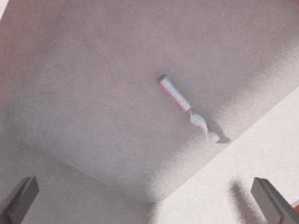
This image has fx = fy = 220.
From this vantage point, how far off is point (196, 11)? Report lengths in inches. 5.6 inches
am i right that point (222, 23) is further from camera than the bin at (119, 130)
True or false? false
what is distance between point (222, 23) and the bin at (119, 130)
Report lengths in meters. 0.110 meters
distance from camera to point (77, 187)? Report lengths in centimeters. 18.9 centimeters
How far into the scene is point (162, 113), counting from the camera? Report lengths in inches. 7.0 inches
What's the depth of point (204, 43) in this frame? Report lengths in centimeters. 15.3 centimeters
